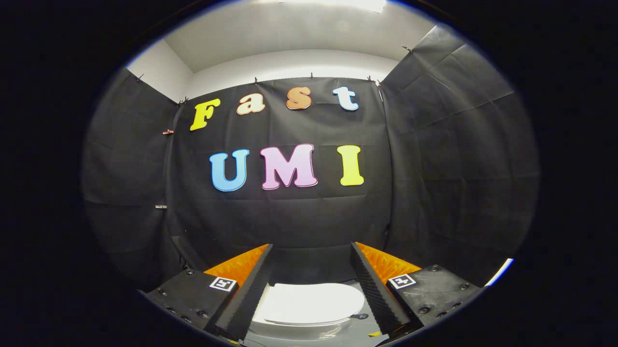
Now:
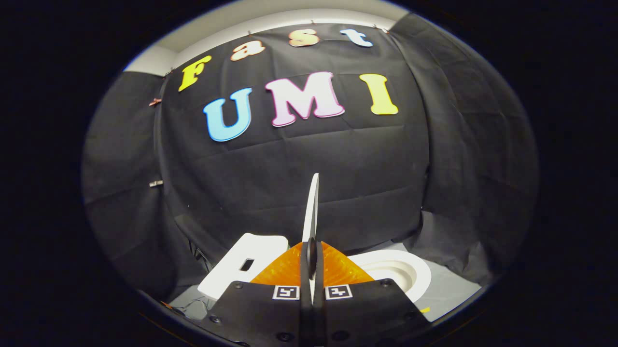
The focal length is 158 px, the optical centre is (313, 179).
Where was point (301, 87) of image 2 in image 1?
[287, 158]
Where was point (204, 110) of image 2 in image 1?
[210, 159]
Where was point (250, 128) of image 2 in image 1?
[245, 186]
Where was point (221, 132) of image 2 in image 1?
[222, 183]
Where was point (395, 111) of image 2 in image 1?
[361, 181]
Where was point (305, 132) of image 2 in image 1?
[285, 197]
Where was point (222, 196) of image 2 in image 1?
[216, 232]
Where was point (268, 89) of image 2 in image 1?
[262, 155]
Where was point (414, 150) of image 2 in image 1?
[374, 213]
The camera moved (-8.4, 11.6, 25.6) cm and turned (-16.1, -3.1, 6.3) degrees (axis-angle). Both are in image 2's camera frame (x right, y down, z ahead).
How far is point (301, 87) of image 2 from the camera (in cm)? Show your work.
Same point in image 1: (287, 158)
Lens distortion: too large to triangulate
Depth by eye ≈ 67.8 cm
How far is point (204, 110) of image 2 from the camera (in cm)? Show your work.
Same point in image 1: (210, 159)
Lens distortion: too large to triangulate
Depth by eye ≈ 69.6 cm
